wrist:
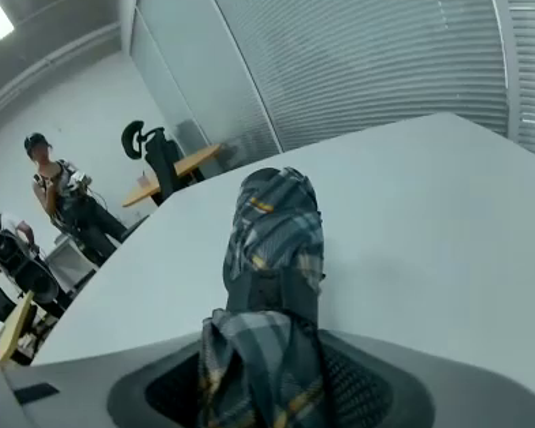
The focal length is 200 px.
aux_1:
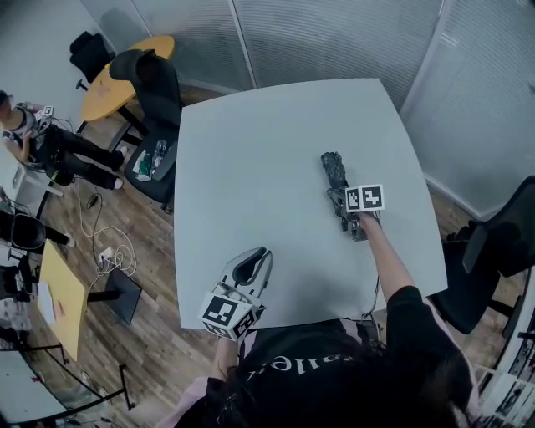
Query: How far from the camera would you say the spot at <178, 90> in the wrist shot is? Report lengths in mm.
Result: 1663
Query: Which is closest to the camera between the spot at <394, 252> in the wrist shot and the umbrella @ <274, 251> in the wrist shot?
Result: umbrella @ <274, 251> in the wrist shot
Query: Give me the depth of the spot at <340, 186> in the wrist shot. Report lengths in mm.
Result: 327
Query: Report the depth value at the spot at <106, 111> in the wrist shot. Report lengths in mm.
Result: 2054
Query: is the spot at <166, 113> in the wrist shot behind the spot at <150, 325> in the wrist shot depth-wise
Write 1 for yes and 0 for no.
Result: 1
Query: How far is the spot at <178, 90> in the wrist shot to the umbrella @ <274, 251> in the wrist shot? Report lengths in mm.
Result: 2104
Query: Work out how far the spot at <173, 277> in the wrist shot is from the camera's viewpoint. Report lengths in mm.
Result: 305
